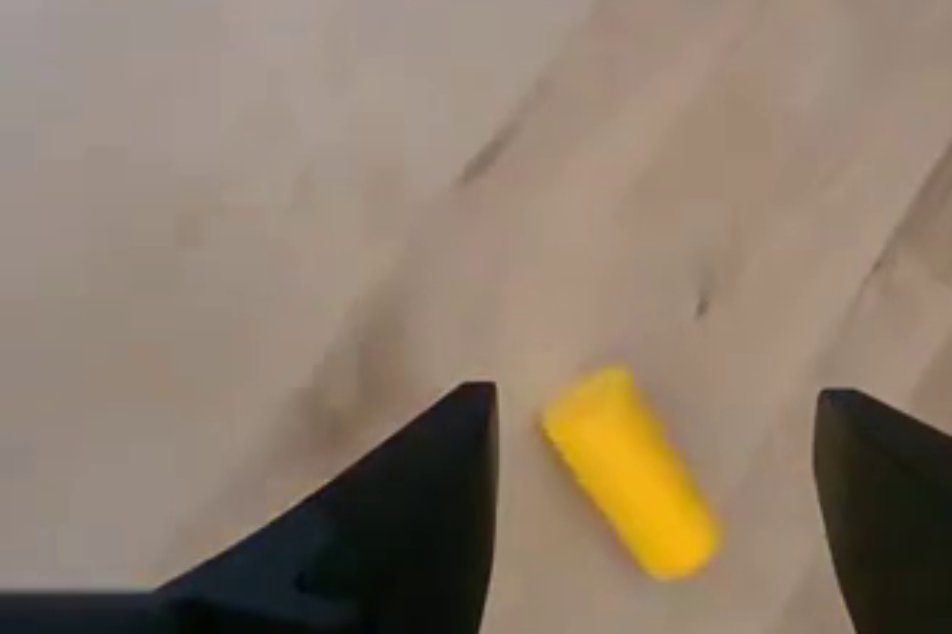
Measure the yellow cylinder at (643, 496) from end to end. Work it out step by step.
Real size ≈ 6.9 cm
Endpoints: (572, 382), (692, 574)
Apparent size = √((692 - 572)² + (574 - 382)²) = 226 px
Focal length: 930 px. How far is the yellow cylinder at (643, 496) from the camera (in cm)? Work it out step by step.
Depth = focal length × real size / apparent size = 930 × 6.9 / 226 = 28.4 cm
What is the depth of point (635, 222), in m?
0.30
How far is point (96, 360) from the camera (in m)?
0.24
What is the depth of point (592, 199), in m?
0.29
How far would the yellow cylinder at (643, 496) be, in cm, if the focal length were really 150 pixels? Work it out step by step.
Depth = focal length × real size / apparent size = 150 × 6.9 / 226 = 4.6 cm
